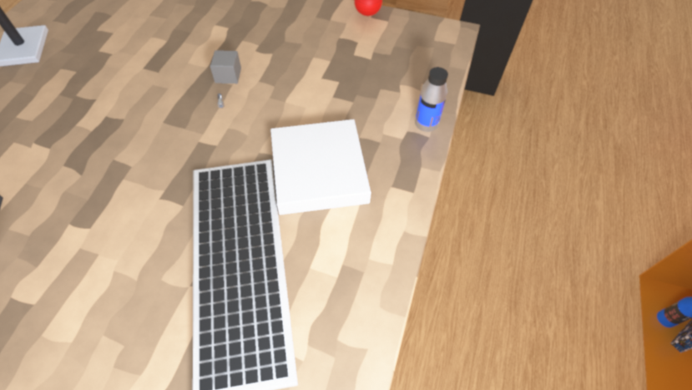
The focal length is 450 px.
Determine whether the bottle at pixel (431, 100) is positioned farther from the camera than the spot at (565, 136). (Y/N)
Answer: N
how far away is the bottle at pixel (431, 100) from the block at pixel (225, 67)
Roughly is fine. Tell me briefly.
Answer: Just about 15 inches.
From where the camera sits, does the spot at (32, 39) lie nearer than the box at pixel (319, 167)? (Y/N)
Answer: N
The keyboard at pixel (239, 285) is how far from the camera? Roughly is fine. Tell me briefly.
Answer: The depth is 25 inches.
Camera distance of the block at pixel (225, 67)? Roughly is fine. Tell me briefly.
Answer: I'd say 33 inches.
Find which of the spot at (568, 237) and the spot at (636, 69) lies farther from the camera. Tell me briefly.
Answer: The spot at (636, 69) is deeper.
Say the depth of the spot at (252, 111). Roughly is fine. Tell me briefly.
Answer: Estimated at 33 inches.
